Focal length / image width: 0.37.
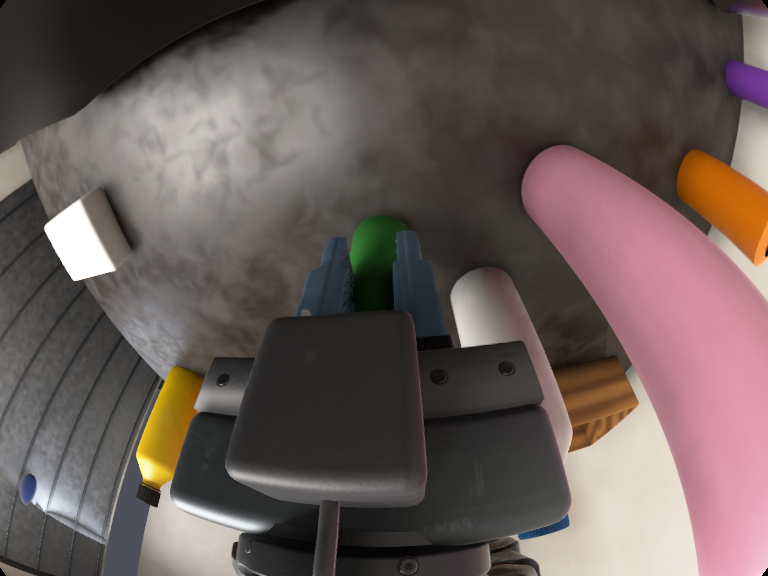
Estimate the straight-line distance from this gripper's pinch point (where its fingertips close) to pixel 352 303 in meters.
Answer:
0.032

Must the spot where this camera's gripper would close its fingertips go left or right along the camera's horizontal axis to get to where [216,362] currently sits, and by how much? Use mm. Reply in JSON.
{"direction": "left", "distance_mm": 47}

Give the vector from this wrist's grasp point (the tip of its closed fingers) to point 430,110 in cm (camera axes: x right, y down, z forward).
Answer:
(3.7, -10.3, 1.1)

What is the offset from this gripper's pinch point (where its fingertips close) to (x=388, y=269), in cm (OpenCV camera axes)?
(0.8, 0.7, 0.7)

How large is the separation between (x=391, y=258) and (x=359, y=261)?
0.066 ft

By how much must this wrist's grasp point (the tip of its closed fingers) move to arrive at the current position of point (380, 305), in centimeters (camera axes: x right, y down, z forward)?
(0.4, 2.7, -1.6)

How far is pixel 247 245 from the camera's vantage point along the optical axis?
0.788 ft

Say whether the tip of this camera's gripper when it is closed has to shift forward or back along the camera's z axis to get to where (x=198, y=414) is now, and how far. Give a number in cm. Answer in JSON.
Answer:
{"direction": "back", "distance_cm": 9.5}

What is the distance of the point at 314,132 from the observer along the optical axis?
0.179 meters

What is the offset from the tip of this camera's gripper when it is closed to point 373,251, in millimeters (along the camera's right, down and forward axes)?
(-1, -5, 22)

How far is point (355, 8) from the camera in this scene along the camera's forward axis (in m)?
0.120

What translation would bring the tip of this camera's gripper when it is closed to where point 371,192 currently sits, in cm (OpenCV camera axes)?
(-0.4, -5.5, 5.3)

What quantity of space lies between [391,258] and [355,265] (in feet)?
0.075

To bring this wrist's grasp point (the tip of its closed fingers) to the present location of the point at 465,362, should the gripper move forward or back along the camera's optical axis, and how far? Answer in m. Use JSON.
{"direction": "back", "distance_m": 0.087}

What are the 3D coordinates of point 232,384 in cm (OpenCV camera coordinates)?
(-4.3, 2.7, 7.0)

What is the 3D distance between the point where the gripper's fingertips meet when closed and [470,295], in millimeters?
113

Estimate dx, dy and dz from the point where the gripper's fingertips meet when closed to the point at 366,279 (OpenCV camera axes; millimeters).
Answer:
(-4, 13, 2)

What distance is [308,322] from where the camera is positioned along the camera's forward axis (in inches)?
2.21

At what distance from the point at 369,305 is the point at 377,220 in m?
0.092

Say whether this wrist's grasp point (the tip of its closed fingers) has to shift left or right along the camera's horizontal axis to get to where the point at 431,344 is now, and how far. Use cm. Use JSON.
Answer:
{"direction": "right", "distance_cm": 2.0}
